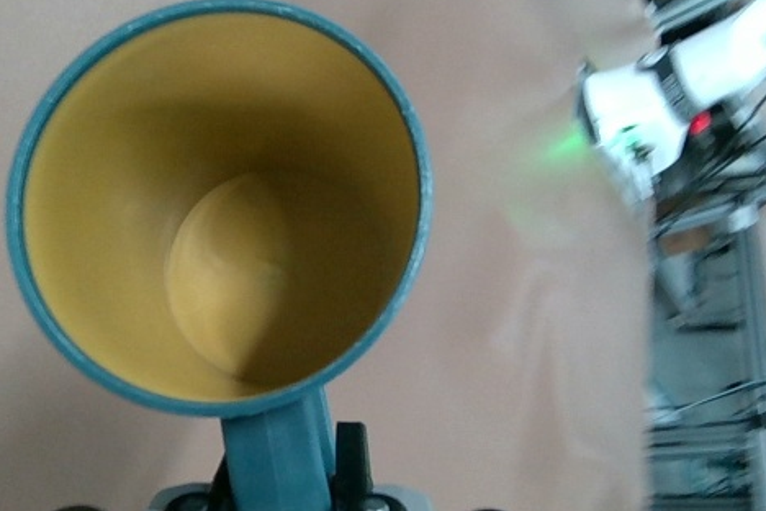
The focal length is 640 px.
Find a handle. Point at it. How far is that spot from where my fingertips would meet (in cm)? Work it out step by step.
Where the fingertips would meet: at (299, 458), depth ~ 16.4 cm
Handle: at (280, 447), depth ~ 12.7 cm
Ahead = object depth - fingertip depth = 12.7 - 16.4 = -3.7 cm
Right of the fingertips ~ -0.1 cm
Down from the fingertips ~ -1.6 cm
Straight-line distance = sqrt(ahead**2 + right**2 + down**2) = sqrt((-3.7)**2 + (-0.1)**2 + (-1.6)**2) = 4.0 cm
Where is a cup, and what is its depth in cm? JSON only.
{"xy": [220, 198], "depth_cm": 19.0}
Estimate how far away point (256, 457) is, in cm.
12.7
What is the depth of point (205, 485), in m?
0.127
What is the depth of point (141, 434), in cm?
36.8
